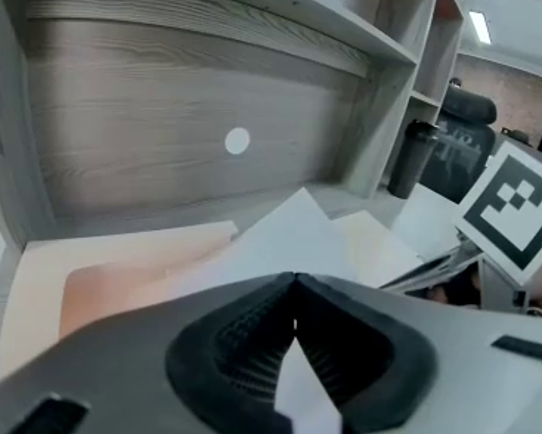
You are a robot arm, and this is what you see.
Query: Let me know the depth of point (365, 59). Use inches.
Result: 15.0 inches
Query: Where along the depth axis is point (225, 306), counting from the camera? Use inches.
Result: 3.2 inches
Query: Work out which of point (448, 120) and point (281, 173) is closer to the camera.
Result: Point (281, 173)
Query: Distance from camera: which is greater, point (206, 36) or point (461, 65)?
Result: Point (461, 65)
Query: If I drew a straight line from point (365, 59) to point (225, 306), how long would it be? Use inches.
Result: 20.8 inches
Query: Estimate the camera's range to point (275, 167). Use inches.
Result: 18.2 inches
